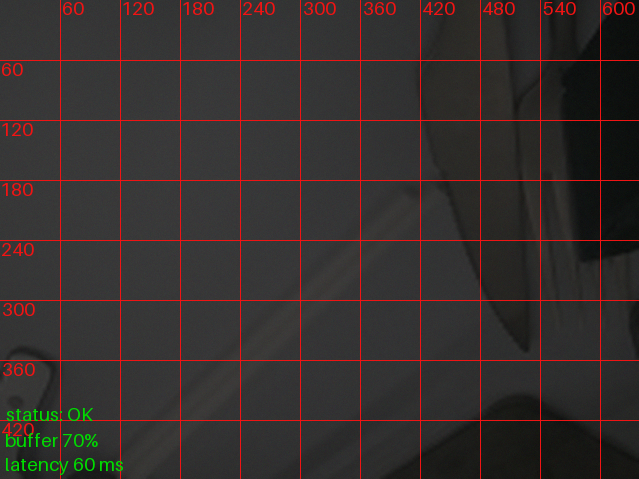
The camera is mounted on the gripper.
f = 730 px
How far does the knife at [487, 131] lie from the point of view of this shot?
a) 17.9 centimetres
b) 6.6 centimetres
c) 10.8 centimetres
a) 17.9 centimetres
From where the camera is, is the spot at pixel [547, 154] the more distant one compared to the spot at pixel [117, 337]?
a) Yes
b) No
b) No
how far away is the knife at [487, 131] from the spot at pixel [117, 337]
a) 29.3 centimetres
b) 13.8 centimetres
b) 13.8 centimetres
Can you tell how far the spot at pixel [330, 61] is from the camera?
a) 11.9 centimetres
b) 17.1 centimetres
b) 17.1 centimetres
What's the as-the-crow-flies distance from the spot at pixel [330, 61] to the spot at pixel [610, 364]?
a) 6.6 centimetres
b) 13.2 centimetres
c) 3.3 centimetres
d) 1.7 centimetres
b) 13.2 centimetres
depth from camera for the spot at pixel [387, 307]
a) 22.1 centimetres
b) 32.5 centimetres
a) 22.1 centimetres
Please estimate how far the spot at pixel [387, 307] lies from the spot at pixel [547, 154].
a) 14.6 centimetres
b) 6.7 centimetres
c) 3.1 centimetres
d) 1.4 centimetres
b) 6.7 centimetres
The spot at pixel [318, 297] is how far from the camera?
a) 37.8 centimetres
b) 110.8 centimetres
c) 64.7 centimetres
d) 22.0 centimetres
d) 22.0 centimetres
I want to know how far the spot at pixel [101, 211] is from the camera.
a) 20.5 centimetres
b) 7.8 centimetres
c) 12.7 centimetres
a) 20.5 centimetres
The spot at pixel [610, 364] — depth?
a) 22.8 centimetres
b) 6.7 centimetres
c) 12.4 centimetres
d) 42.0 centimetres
a) 22.8 centimetres
